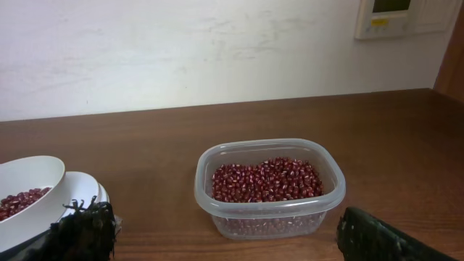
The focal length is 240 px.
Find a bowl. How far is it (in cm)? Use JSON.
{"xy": [264, 220], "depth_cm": 24.1}
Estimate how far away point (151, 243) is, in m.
0.277
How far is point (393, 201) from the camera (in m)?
0.308
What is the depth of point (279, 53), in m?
0.573
